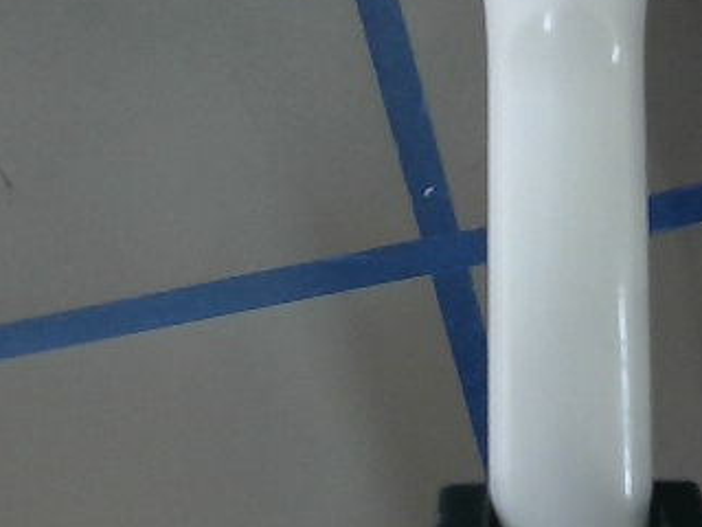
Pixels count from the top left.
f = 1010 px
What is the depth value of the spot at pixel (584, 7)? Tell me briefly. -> Somewhere near 145 millimeters.
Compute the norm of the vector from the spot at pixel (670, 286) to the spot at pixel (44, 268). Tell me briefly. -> 157 millimeters or so.
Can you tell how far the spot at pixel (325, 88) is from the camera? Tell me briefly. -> 238 millimeters.
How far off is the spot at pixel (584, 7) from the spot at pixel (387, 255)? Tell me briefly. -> Around 116 millimeters, point to point.
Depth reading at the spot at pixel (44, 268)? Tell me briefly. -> Its depth is about 271 millimeters.
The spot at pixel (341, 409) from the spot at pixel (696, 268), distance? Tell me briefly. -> Estimated: 99 millimeters.
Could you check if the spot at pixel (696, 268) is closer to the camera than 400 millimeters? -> Yes.
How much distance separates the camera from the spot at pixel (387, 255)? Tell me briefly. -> Its depth is about 253 millimeters.
